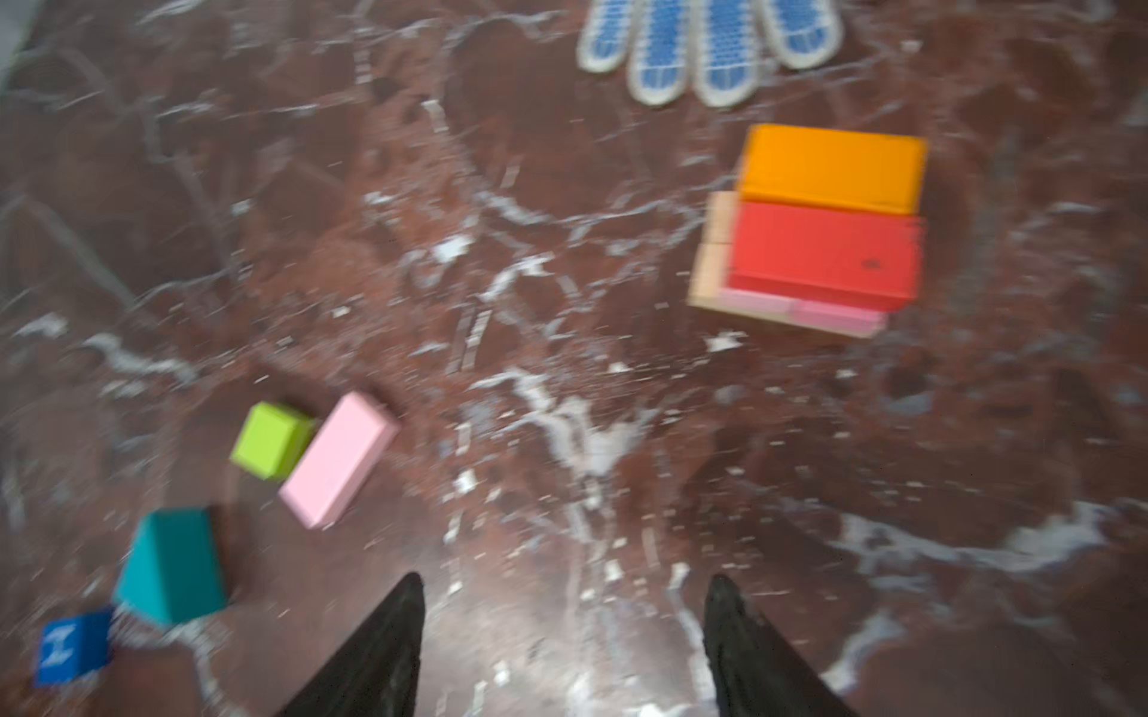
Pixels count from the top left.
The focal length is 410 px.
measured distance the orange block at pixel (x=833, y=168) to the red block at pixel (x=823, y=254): 3.3cm.
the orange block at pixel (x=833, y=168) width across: 2.9cm.
